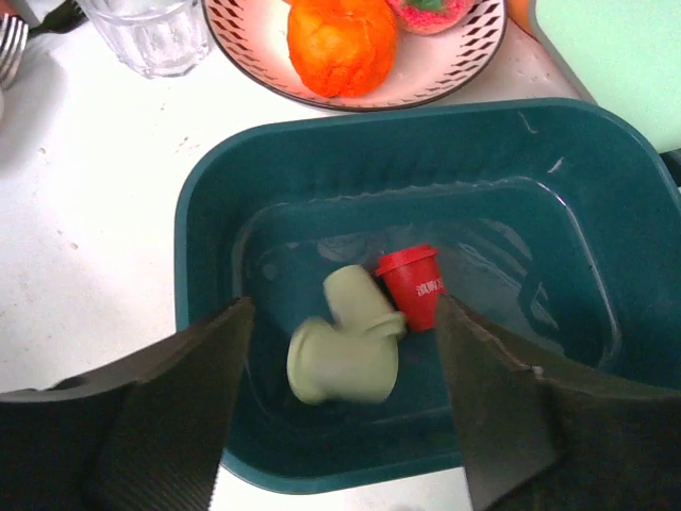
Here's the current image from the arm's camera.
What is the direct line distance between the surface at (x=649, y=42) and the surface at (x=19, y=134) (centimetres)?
Straight line: 37.6 cm.
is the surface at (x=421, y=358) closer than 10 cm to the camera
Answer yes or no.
No
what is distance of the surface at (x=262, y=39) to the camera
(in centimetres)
About 28.9 cm.
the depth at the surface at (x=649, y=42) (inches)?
It's roughly 8.7 in from the lens.
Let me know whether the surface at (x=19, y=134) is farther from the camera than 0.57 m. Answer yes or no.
No
